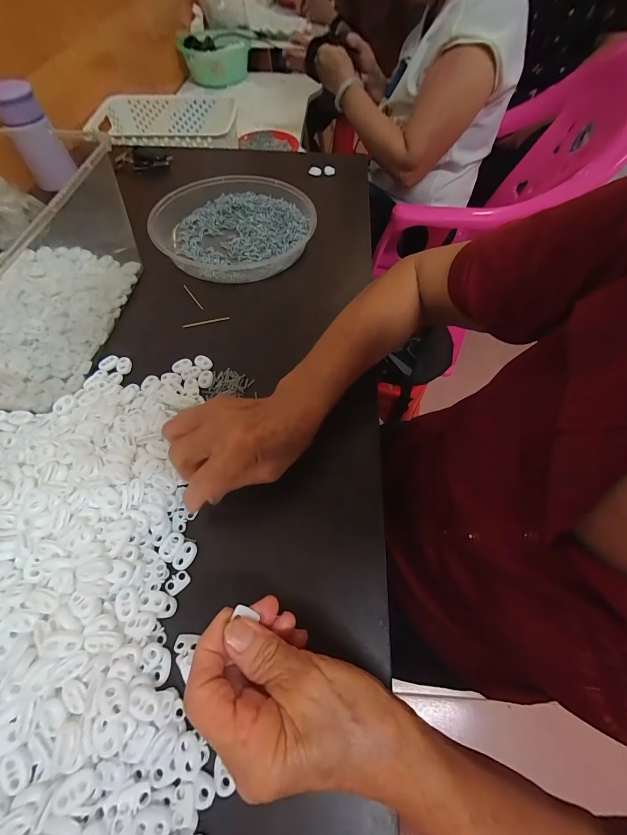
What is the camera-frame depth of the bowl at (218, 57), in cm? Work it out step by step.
Edges: (177, 46), (250, 46)
Actual span across the line of sight ≈ 25.7 cm
Span in pixels = 250 - 177 = 73 px
Focal length ≈ 320 px
Distance from the camera = focal length * actual span / span in pixels = 320 * 25.7 / 73 = 112.7 cm
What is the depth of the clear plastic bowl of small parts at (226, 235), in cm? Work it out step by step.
Edges: (147, 229), (315, 229)
Actual span across the line of sight ≈ 25.1 cm
Span in pixels = 315 - 147 = 168 px
Distance from the camera = focal length * actual span / span in pixels = 320 * 25.1 / 168 = 47.8 cm
